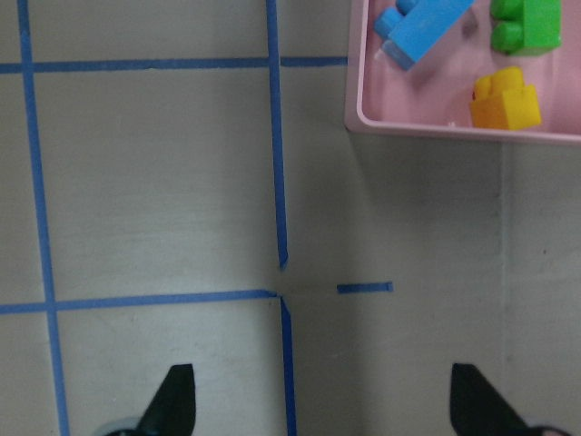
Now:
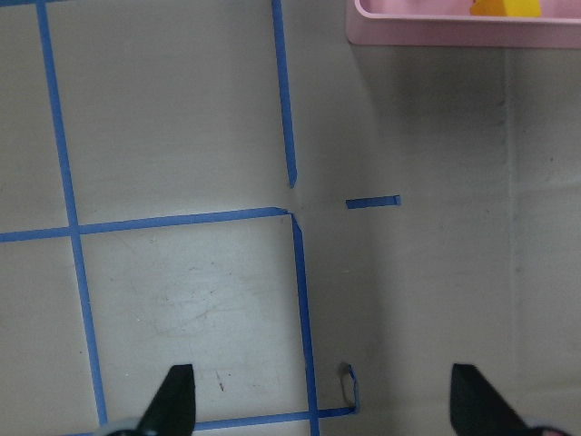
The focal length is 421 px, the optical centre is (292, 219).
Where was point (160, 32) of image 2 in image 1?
[153, 107]
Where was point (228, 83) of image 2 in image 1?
[221, 162]
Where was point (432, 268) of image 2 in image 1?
[421, 356]
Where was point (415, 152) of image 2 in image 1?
[409, 239]
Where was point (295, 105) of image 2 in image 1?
[289, 188]
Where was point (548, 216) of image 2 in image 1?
[539, 308]
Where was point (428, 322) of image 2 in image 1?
[415, 410]
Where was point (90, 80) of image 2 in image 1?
[76, 152]
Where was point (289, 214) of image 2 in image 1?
[278, 297]
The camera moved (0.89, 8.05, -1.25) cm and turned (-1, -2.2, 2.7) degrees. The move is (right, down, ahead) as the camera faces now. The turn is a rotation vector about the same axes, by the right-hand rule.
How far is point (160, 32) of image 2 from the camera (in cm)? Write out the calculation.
In image 1: (153, 107)
Lens distortion: small
With the camera's turn undone = (153, 107) rotated by (1, 2.2, -2.7) degrees = (165, 107)
Shift in y = 107 − 32 = 75 px
Pixels from centre = 107 − 219 = -112 px
Depth = (focal length × move down − pixels from centre × move ahead) / shift = (421 × 8.05 − (-112) × (-1.25)) / 75 = (3389.05 − 140) / 75 = 3249.05 / 75 = 43.3 cm
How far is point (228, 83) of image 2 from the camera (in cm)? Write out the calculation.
In image 1: (221, 162)
Lens distortion: small
With the camera's turn undone = (221, 162) rotated by (1, 2.2, -2.7) degrees = (235, 158)
Shift in y = 158 − 83 = 75 px
Pixels from centre = 158 − 219 = -61 px
Depth = (focal length × move down − pixels from centre × move ahead) / shift = (421 × 8.05 − (-61) × (-1.25)) / 75 = (3389.05 − 76.25) / 75 = 3312.8 / 75 = 44.2 cm
